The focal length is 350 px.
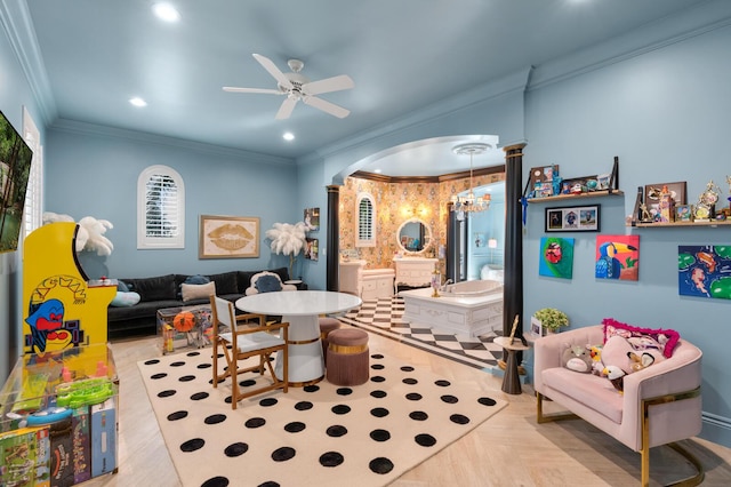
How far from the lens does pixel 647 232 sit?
2746 millimetres

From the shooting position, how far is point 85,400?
2.06 m

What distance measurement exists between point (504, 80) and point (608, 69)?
2.89ft

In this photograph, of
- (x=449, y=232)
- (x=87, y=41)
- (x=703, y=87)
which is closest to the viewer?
(x=703, y=87)

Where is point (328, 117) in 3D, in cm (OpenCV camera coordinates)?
(-50, -169, 468)

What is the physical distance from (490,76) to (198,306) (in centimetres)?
455

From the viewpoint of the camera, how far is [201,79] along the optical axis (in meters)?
3.61

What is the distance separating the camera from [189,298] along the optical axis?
5.26 metres

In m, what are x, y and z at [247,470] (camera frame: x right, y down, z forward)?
(-0.70, 1.35, 2.07)

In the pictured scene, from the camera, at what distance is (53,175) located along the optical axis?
487 centimetres

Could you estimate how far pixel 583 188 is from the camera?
9.98 ft

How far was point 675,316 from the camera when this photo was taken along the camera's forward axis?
8.58 ft

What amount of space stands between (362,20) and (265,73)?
1300 millimetres

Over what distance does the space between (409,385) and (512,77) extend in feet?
10.4

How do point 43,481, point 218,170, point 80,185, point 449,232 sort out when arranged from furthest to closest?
point 449,232 → point 218,170 → point 80,185 → point 43,481

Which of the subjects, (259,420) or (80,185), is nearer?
(259,420)

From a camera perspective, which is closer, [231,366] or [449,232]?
[231,366]

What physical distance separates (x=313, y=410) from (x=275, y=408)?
31 cm

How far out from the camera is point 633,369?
2.29m

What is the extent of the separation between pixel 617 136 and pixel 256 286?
199 inches

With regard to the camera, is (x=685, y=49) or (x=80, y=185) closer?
(x=685, y=49)

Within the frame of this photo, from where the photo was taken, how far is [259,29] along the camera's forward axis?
2768 mm

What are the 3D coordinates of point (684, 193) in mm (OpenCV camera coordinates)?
(2349, -366, 2566)
